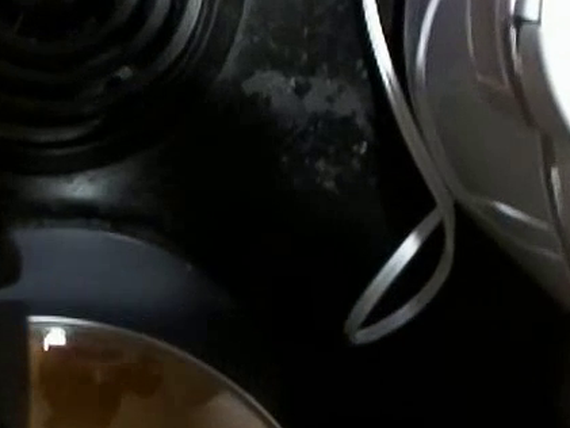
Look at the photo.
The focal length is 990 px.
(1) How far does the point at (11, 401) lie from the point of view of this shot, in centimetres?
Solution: 12.5
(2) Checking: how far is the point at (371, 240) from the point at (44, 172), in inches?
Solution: 6.4
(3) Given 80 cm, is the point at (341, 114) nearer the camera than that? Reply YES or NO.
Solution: YES
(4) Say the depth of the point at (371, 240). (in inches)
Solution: 19.6
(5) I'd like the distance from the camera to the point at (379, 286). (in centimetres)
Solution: 46.9
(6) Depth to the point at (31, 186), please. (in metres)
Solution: 0.463
